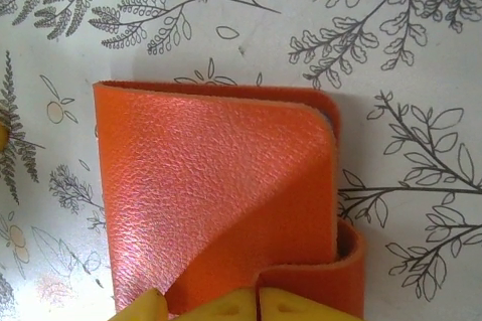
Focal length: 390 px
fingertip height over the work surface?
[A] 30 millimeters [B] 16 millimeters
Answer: B
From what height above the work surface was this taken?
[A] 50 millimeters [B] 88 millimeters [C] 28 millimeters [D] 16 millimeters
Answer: B
